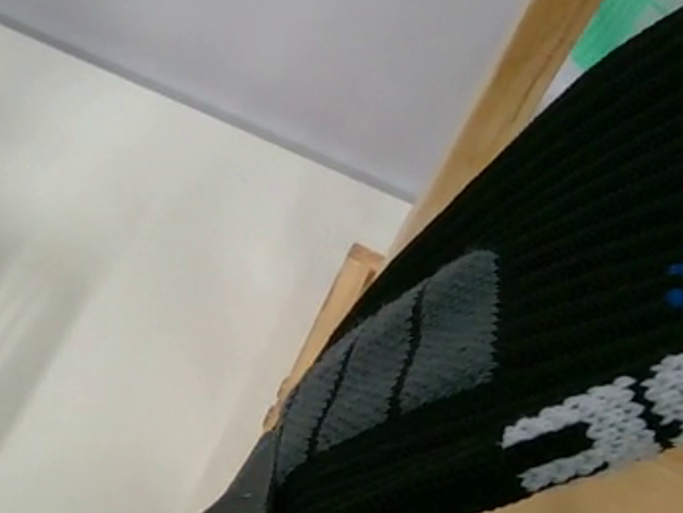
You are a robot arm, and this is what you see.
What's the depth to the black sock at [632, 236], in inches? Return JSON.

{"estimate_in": 3.6}

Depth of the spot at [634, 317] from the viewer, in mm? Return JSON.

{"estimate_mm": 83}

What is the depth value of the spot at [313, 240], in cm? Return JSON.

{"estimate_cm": 54.8}

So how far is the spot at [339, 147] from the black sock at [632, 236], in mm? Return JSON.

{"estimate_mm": 551}

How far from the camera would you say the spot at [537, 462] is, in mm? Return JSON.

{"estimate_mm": 80}

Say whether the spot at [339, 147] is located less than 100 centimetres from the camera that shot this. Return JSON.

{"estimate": true}

